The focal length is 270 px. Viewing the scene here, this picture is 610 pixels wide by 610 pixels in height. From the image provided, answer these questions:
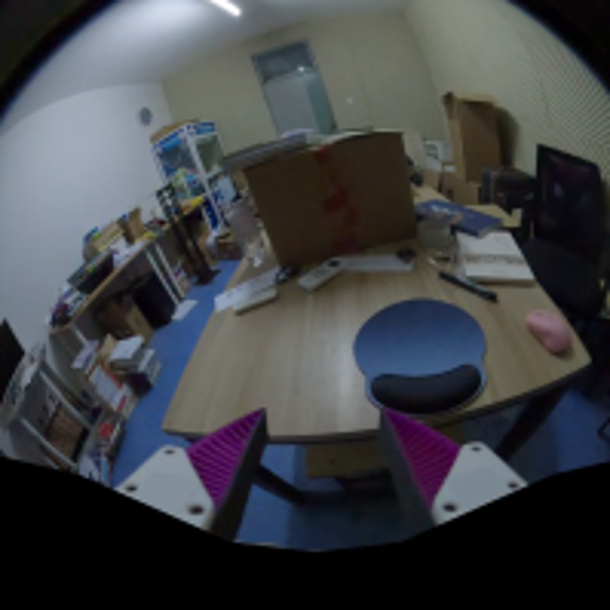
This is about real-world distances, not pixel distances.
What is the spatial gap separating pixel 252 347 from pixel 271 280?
257 mm

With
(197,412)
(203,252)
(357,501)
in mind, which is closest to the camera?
(197,412)

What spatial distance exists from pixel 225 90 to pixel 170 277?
298.0 centimetres

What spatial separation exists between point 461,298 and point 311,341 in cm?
31.2

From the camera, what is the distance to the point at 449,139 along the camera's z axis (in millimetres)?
2828

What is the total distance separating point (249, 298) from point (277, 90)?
3751mm

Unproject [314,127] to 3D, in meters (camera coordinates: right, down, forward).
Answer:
(0.102, -2.492, 3.157)

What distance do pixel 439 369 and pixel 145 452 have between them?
157.6 centimetres

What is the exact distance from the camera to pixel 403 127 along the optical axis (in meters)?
2.917

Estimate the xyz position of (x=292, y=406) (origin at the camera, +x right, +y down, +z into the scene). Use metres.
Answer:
(-0.020, 0.158, 0.401)

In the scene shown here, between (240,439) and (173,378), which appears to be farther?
(173,378)

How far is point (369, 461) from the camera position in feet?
1.919

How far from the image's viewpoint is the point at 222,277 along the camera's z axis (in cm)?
270.4

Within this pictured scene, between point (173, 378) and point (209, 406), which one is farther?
point (173, 378)

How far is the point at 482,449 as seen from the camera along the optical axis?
85mm

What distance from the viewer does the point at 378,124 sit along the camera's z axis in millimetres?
2973

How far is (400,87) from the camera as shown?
2559 mm

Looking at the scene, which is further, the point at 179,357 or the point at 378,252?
the point at 179,357

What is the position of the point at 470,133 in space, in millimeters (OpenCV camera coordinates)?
(1304, -1392, 1488)

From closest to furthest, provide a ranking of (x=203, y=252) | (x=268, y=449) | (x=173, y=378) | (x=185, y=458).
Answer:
1. (x=185, y=458)
2. (x=268, y=449)
3. (x=173, y=378)
4. (x=203, y=252)

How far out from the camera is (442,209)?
30.08 inches

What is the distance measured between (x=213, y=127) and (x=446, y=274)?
402.8cm

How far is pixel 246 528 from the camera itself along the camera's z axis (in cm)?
76.5
